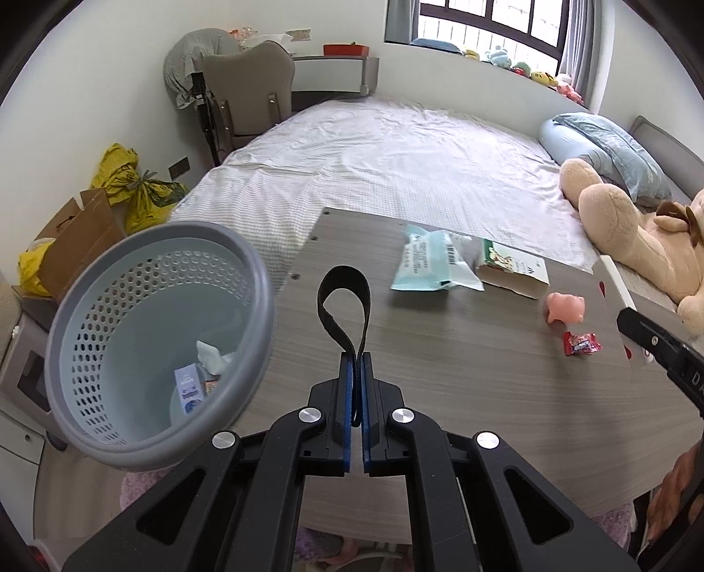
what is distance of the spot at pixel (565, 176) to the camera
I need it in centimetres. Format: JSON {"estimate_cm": 62.1}
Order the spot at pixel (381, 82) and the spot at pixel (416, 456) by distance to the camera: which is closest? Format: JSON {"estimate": "spot at pixel (416, 456)"}
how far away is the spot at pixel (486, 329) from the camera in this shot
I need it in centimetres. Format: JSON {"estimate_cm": 21.8}
